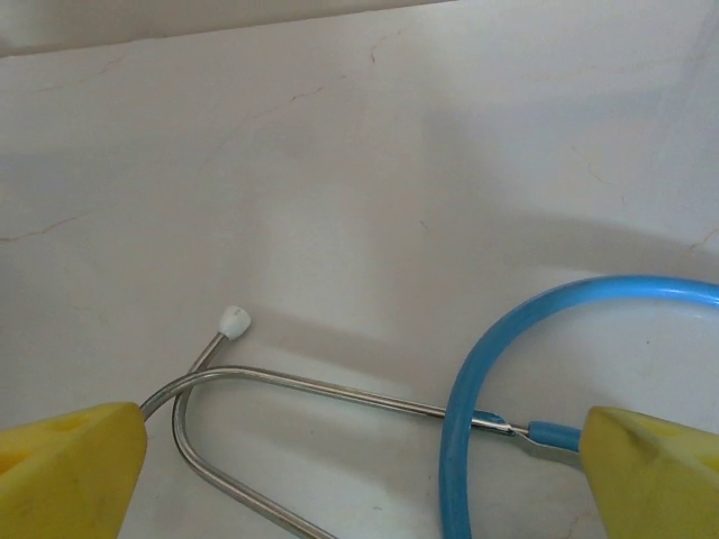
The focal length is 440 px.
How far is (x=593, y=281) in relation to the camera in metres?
0.167

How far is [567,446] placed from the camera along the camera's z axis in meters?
0.136

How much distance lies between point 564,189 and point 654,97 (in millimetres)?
97

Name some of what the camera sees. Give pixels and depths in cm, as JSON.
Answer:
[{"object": "stethoscope", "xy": [455, 449], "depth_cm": 13.4}]

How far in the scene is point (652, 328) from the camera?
0.531 ft

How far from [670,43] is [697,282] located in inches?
8.05

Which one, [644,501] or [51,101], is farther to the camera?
[51,101]

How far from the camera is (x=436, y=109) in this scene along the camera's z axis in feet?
0.872

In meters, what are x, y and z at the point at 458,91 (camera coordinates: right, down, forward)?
(0.063, -0.111, 0.275)

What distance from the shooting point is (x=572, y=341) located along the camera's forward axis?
0.162 metres

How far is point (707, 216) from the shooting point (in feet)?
0.631

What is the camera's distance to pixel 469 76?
284 mm

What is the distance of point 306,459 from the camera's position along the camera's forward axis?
0.149 metres

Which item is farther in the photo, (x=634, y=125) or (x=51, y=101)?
(x=51, y=101)

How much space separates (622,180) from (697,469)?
0.181 meters

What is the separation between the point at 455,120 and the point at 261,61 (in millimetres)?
165

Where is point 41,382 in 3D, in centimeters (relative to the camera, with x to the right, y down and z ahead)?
(-13.1, 4.7, 18.1)

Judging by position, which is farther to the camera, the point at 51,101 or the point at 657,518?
the point at 51,101
